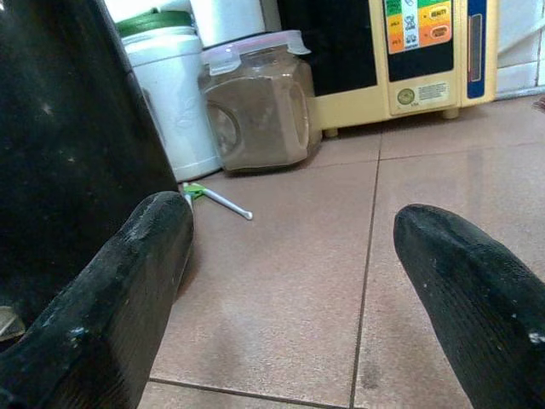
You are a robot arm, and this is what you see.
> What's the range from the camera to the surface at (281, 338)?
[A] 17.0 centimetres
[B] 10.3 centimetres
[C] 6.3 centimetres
[A] 17.0 centimetres
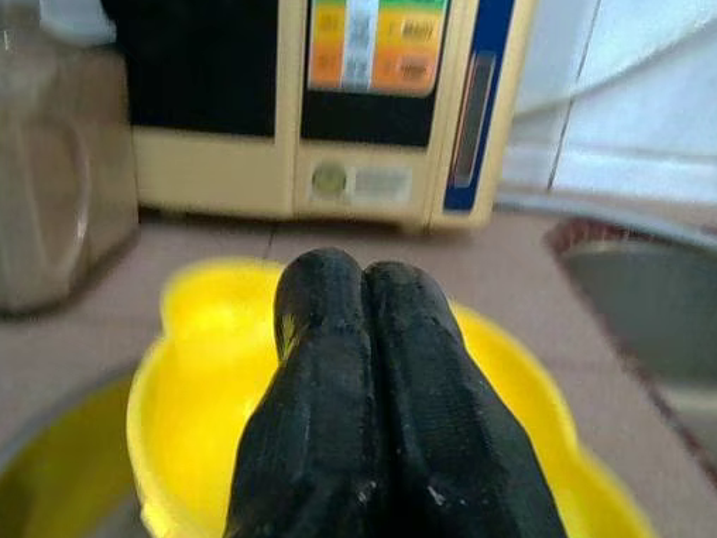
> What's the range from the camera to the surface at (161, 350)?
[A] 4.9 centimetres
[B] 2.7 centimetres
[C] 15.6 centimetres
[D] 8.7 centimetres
[C] 15.6 centimetres
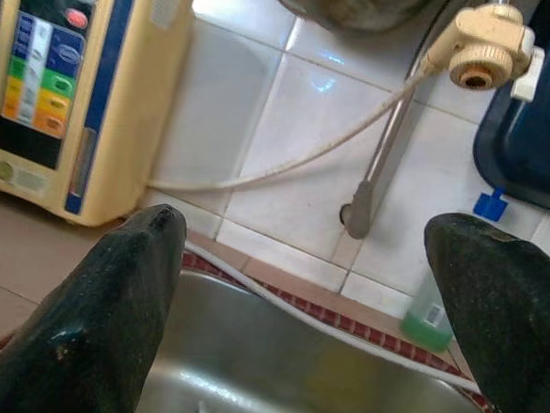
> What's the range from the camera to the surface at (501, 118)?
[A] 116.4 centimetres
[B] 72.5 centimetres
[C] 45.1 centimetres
[C] 45.1 centimetres
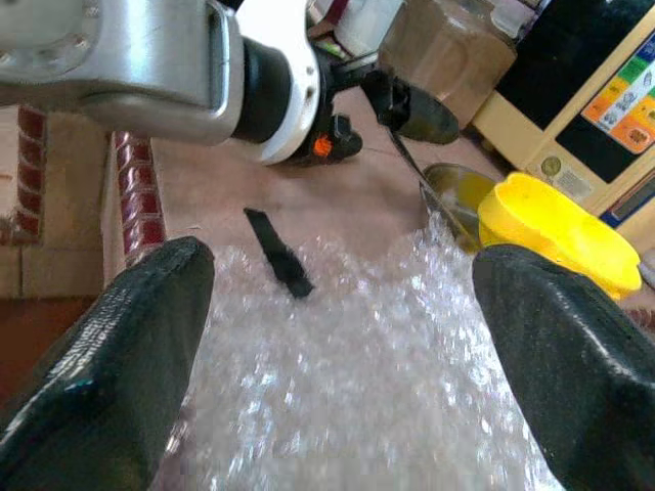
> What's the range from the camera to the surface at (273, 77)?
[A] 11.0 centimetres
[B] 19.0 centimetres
[B] 19.0 centimetres
